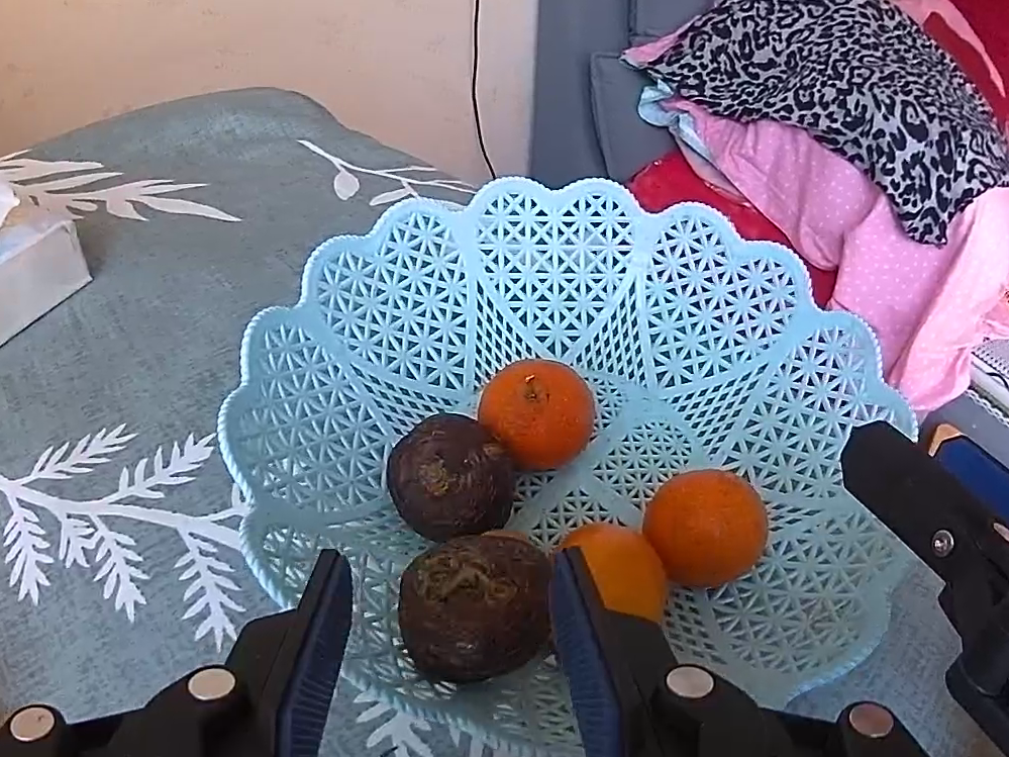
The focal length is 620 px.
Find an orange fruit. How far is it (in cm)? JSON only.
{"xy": [537, 407], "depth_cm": 19.6}
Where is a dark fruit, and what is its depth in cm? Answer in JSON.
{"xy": [447, 475], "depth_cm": 18.7}
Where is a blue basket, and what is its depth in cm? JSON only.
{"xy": [706, 353], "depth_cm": 23.5}
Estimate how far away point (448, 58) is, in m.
1.255
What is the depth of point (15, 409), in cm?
22.9
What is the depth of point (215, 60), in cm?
95.9
